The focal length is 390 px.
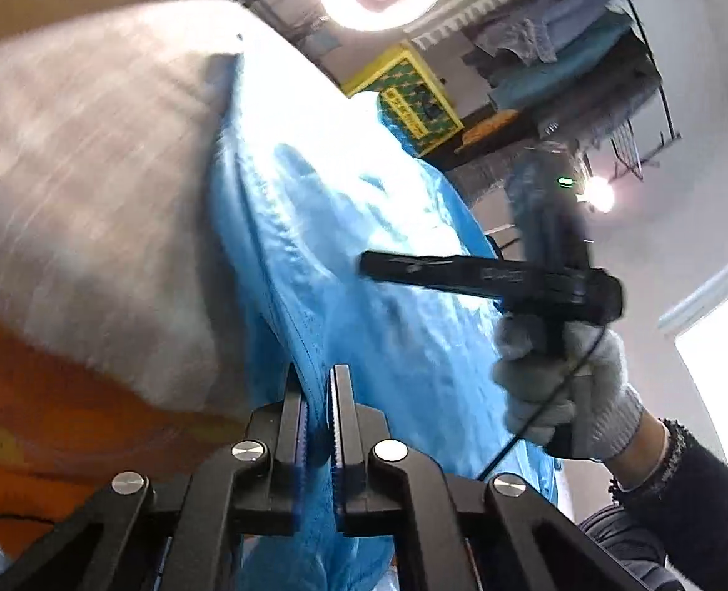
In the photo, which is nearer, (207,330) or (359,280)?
(207,330)

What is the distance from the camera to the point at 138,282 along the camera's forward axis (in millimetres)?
132

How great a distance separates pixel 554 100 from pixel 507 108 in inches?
6.89

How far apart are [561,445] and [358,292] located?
176 mm

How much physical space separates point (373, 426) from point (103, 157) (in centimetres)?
16.3

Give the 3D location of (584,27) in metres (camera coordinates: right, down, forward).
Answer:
(0.701, -0.776, 0.799)

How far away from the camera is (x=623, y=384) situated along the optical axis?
0.214 meters

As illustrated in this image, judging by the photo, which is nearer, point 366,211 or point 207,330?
point 207,330

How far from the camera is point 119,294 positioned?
0.412 feet

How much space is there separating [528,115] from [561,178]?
3.441ft

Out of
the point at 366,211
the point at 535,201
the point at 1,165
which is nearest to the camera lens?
the point at 1,165

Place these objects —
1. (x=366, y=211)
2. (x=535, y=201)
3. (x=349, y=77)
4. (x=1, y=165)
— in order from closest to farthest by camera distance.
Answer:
(x=1, y=165), (x=535, y=201), (x=366, y=211), (x=349, y=77)

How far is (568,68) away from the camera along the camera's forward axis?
35.77 inches

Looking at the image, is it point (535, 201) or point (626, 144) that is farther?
point (626, 144)

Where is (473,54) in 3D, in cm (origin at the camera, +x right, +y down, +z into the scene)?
(45.8, -92.5, 124.4)

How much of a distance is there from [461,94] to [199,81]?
1327 mm

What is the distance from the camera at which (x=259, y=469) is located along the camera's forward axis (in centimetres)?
7.2

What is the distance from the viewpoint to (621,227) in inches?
67.89

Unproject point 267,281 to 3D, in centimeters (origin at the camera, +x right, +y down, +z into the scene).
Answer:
(-3.8, -0.6, 14.6)

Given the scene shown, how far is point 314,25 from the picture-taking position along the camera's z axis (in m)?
0.630

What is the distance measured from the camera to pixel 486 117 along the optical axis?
4.102 feet

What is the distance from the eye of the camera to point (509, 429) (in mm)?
237

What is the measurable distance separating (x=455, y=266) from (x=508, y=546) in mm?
157
